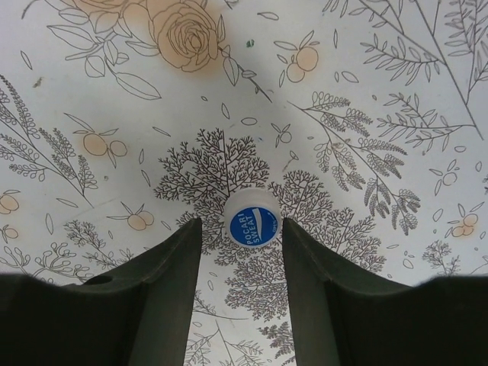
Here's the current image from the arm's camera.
Prompt: Vector, fingertips to the blue label, camera axes x right, y down, z forward, cm.
Response: (0.7, 0.0, 0.3)

